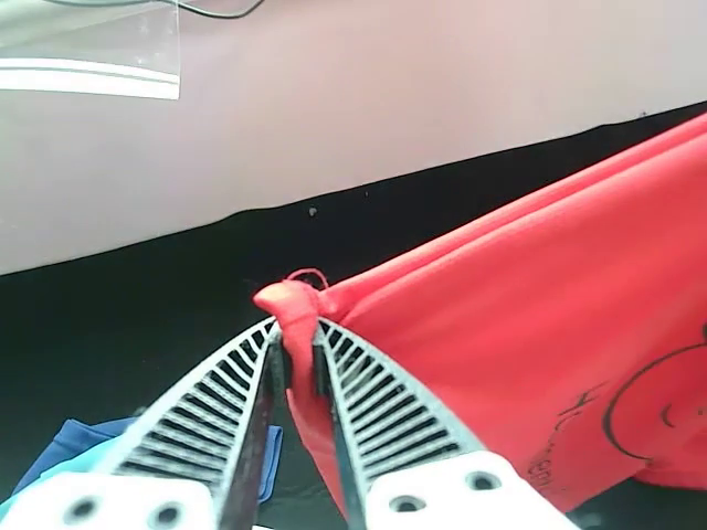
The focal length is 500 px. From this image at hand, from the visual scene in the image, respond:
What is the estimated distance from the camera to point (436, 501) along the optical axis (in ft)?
0.239

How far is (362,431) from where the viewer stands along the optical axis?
0.091 metres

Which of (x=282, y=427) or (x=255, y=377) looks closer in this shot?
(x=255, y=377)

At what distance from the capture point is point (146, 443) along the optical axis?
0.279 feet

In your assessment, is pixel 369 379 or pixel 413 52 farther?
pixel 413 52

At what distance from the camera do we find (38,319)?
1.850 ft

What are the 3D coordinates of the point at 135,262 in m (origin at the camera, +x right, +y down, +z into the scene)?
(-0.236, 0.005, 0.577)

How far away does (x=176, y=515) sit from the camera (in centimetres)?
7.1

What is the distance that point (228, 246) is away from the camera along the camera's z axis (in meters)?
0.556

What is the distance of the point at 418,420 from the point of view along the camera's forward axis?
0.300 feet

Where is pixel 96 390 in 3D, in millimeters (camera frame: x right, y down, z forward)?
(-244, 132, 502)

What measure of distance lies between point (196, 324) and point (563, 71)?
1.381 ft

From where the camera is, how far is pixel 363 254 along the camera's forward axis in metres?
0.531

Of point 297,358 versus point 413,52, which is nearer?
point 297,358

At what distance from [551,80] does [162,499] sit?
0.457 meters

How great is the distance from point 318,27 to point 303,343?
12.84 inches
